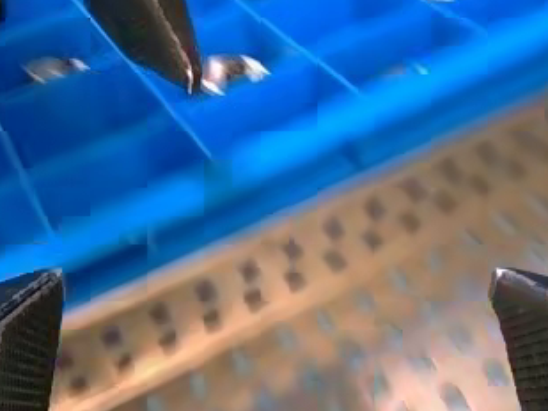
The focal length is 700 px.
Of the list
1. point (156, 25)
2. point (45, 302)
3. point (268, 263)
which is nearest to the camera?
point (45, 302)

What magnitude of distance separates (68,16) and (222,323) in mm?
165

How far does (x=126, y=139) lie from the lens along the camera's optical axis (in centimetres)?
22.7

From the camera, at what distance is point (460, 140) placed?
234 millimetres

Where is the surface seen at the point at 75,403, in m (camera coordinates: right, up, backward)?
(-0.056, -0.056, -0.191)

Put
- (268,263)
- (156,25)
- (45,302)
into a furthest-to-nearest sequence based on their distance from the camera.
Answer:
1. (268,263)
2. (156,25)
3. (45,302)

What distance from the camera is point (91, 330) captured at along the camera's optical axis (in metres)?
0.194

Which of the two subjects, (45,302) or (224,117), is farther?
(224,117)

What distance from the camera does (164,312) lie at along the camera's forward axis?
199 millimetres

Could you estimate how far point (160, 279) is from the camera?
0.198 m

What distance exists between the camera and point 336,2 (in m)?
0.305

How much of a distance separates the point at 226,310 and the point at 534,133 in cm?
12.1

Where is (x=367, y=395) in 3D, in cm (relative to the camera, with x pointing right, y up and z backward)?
(2.5, -5.2, -19.3)

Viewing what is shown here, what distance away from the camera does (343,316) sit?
0.211 meters

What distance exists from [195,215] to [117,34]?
0.177ft

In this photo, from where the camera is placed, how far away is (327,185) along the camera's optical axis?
214 mm

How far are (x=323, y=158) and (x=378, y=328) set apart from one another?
5.2 cm

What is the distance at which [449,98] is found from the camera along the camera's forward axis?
8.57 inches

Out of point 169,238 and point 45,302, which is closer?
point 45,302

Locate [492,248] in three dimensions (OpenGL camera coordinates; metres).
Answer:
(0.067, -0.014, -0.227)

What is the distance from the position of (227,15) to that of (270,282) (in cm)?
12.4

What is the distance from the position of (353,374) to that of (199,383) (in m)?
0.043
